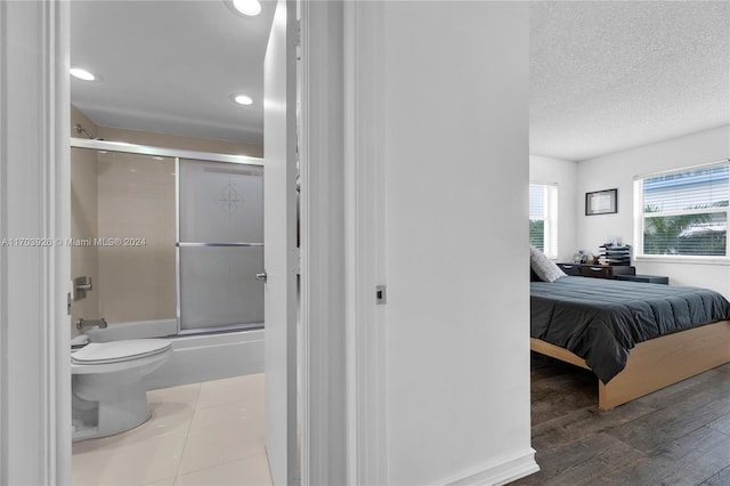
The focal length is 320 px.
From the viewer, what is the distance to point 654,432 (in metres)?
1.78

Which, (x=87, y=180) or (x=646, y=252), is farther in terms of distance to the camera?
(x=646, y=252)

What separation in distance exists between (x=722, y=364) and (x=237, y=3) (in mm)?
4460

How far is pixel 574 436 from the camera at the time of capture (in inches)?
69.1

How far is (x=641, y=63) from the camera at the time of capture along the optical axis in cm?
247

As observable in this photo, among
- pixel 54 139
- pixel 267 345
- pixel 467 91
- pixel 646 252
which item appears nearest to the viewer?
pixel 54 139

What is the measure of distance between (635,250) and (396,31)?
17.2 ft

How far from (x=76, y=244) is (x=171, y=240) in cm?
75

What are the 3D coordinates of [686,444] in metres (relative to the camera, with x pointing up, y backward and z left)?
(-1.05, -1.68, -1.68)

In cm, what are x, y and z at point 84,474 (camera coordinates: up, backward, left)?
(-107, -149, 130)

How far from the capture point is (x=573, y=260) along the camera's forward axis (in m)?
5.31

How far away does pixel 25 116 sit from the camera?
0.80m

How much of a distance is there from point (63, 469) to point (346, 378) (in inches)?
31.4

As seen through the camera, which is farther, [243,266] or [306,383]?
[243,266]

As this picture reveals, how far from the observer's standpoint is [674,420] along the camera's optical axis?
6.25 feet

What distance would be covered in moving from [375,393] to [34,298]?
3.25 ft

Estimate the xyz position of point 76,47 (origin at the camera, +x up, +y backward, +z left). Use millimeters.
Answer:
(1176, -1932, 1731)

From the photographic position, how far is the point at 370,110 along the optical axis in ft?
3.57

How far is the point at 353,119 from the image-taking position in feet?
3.56

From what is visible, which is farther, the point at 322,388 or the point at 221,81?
the point at 221,81

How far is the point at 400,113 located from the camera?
1195 mm

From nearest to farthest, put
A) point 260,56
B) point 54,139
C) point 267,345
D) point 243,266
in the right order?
point 54,139
point 267,345
point 260,56
point 243,266

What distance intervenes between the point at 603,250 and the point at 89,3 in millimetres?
6072
